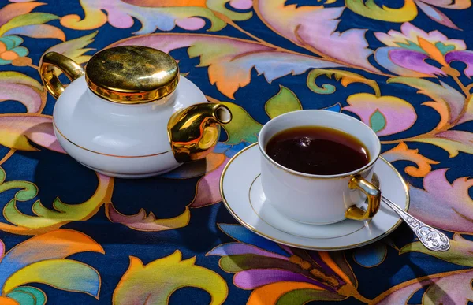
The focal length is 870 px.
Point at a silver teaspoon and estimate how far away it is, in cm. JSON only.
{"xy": [422, 229], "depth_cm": 66.2}
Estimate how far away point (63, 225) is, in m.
0.697
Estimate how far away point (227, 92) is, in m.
0.870
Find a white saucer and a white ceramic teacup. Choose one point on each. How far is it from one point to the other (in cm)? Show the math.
White saucer: at (296, 232), depth ≈ 67.5 cm
White ceramic teacup: at (320, 187), depth ≈ 64.8 cm
Offset in the image plane ≈ 4.0 cm
Depth offset = 67.5 - 64.8 = 2.7 cm
Total distance = √(offset in the image plane² + depth offset²) = √(4.0² + 2.7²) = 4.8 cm
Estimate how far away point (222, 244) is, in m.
0.682
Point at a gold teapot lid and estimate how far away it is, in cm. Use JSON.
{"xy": [132, 74], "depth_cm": 70.2}
